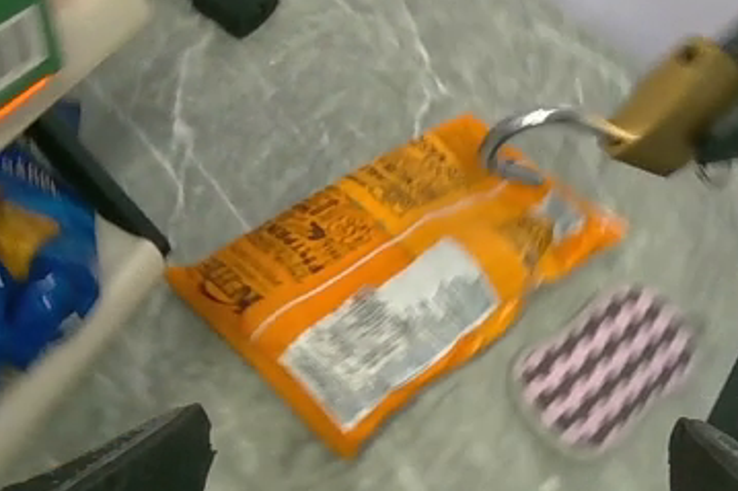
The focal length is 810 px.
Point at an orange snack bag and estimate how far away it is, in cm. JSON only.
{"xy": [387, 276], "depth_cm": 53.0}
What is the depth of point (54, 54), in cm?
28.1
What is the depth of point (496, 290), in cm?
54.4
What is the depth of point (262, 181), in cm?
57.8
